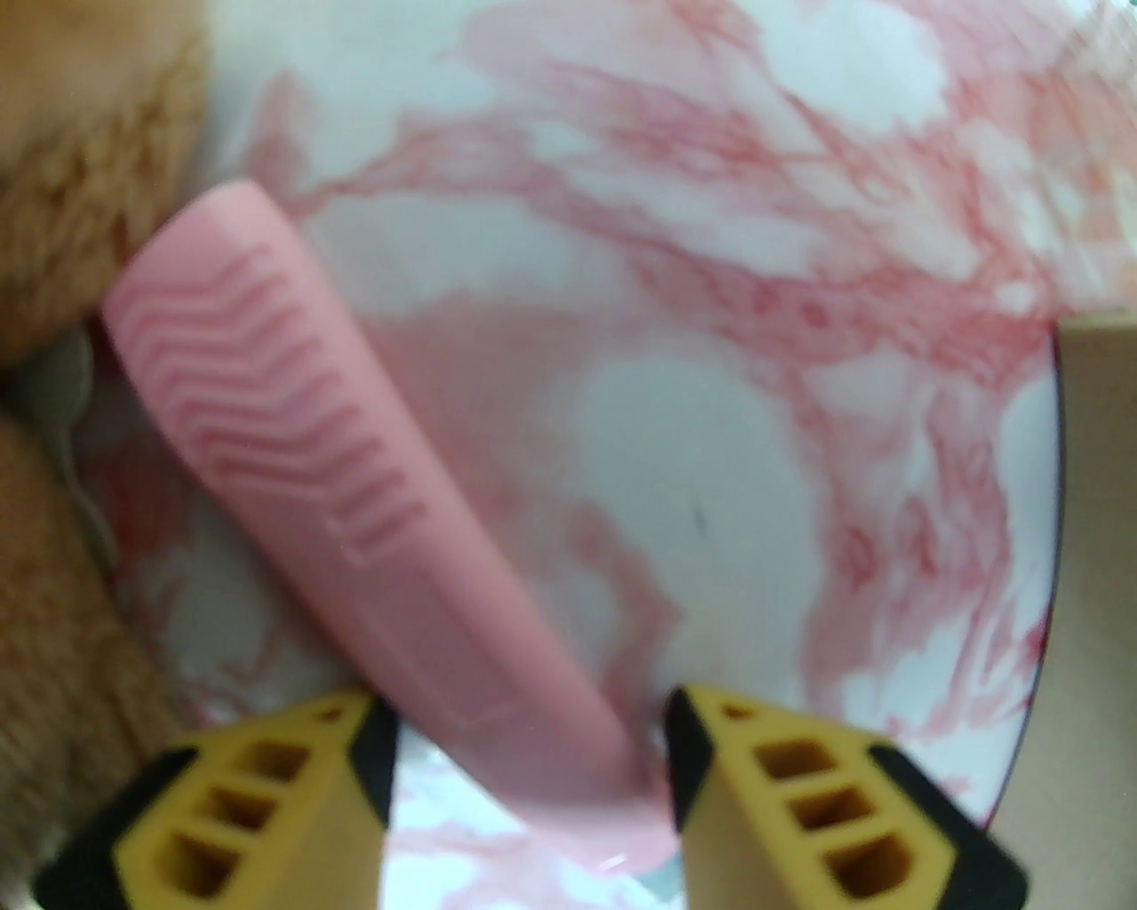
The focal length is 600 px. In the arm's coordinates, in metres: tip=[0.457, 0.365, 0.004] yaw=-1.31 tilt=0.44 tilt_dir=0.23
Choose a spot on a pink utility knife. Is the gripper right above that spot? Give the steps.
Pink utility knife: pixel (242, 352)
Where the gripper would land: (546, 720)
Offset right in the picture ≈ -0.040 m
Offset up in the picture ≈ 0.060 m
Picture right, in the arm's axes = (cos(yaw), sin(yaw)) = (cos(-1.31), sin(-1.31)) = (0.258, -0.966)
Picture up, in the arm's axes = (-sin(yaw), cos(yaw)) = (0.966, 0.258)
Move = offset right * picture right + offset up * picture up = -0.040 * (0.258, -0.966) + 0.060 * (0.966, 0.258) = (0.048, 0.054) m
Goal = tip + move = (0.457, 0.365) + (0.048, 0.054) = (0.505, 0.419) m
Distance to move = sqrt(0.048^2 + 0.054^2) = 0.072 m
Lined up (within 0.02 m)? 0.072 >= 0.02, so no
